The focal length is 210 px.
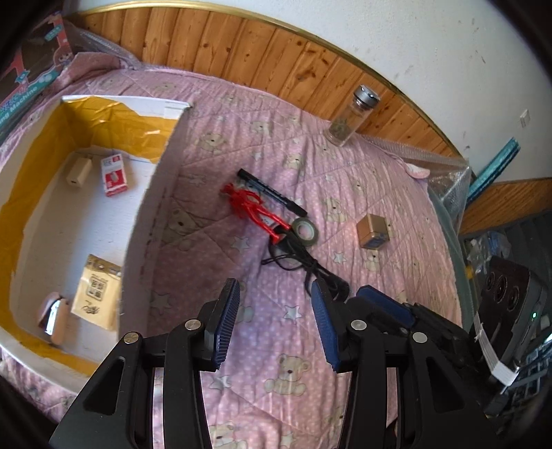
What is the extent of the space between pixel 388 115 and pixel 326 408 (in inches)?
31.22

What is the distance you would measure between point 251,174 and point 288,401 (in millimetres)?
356

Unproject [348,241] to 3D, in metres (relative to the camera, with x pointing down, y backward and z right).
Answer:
(0.023, -0.378, 0.139)

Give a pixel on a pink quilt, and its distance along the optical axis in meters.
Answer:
(276, 145), 0.432 meters

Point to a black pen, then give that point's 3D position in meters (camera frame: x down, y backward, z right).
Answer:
(269, 192), at (-0.060, -0.347, -0.006)

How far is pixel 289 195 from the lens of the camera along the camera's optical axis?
0.37 meters

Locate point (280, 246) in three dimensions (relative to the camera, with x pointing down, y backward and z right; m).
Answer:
(0.023, -0.292, 0.010)

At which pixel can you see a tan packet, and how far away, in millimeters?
(98,292), 164 millimeters

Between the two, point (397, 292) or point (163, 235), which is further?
point (397, 292)

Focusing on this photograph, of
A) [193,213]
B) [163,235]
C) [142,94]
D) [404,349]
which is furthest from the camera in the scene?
[142,94]

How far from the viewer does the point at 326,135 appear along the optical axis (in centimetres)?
54.2

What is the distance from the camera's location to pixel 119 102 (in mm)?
185

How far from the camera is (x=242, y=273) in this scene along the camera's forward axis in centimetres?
27.2

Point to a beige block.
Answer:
(78, 172)

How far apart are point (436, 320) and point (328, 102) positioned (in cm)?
63.7

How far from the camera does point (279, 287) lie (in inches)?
11.19

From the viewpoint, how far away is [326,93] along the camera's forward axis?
0.54 m

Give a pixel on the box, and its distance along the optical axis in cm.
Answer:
[162,193], 19.6 cm

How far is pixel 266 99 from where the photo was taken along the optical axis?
51.7 cm

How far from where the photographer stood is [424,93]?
464mm

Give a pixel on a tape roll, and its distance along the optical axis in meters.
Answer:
[305, 230], 0.349 meters

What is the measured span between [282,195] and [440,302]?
1.700 ft

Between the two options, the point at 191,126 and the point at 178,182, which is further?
the point at 191,126
